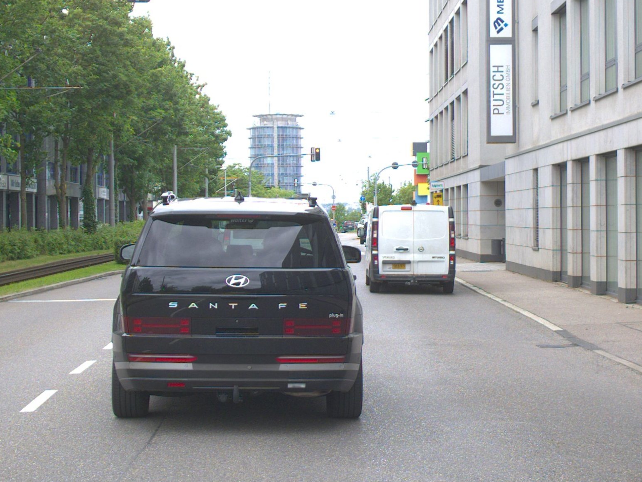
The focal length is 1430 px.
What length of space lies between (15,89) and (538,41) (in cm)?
1956

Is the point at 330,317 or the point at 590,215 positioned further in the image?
the point at 590,215

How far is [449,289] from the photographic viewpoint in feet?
108

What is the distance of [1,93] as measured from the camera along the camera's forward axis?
45.3m

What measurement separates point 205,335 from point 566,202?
25.0m

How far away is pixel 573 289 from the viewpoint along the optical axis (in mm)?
30685

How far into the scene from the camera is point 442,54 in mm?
71116

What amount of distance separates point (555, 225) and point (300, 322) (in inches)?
1022

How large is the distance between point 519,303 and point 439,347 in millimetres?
9056

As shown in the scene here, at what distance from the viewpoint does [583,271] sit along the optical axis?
3114 centimetres

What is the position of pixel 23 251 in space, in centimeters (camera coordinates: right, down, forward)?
(-1080, 37, 5187)

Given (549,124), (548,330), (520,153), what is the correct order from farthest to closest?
(520,153) > (549,124) > (548,330)

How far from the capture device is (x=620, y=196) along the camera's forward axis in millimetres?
28187

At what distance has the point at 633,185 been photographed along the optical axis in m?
25.9

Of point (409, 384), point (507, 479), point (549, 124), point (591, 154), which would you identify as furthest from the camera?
point (549, 124)

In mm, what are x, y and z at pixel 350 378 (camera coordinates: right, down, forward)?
(200, 934, 9759)

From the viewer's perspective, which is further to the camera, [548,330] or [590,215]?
[590,215]

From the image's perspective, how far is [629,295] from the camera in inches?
1078

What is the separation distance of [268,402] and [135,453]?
947mm

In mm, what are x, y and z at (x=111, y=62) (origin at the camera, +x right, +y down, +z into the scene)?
(-9772, -8266, 66665)

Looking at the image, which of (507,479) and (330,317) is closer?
(507,479)

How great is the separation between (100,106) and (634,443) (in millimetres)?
55336

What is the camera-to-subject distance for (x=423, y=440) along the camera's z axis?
33.8ft
